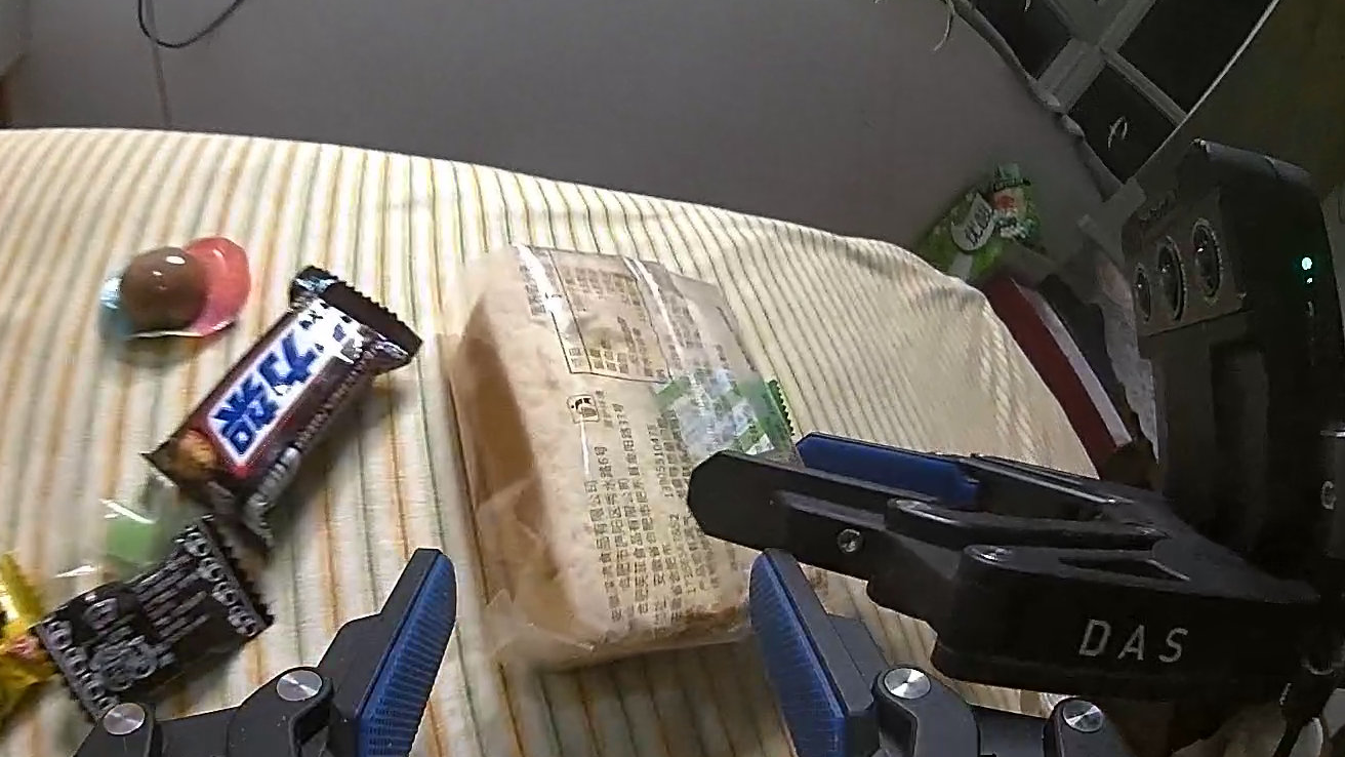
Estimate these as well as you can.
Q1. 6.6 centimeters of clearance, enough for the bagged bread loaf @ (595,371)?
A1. no

